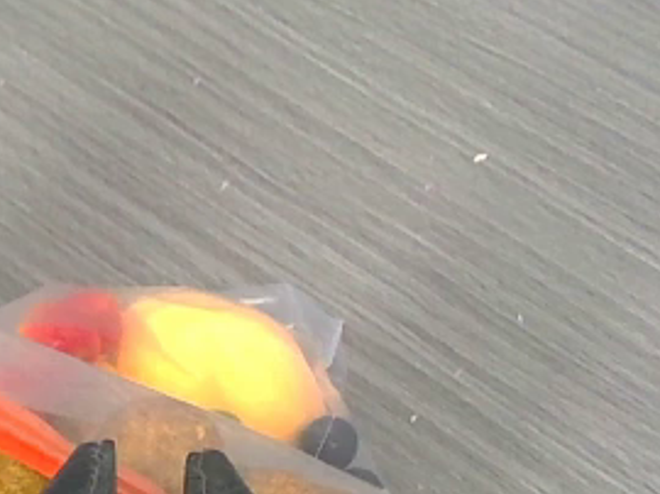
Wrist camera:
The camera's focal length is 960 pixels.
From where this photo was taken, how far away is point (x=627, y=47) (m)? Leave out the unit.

0.477

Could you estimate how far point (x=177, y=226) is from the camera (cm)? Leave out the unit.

41.5

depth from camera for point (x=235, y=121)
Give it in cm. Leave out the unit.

44.0

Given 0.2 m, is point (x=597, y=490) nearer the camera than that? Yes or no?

no

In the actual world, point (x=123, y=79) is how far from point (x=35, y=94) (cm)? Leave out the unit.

4.1

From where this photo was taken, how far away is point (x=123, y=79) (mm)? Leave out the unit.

444

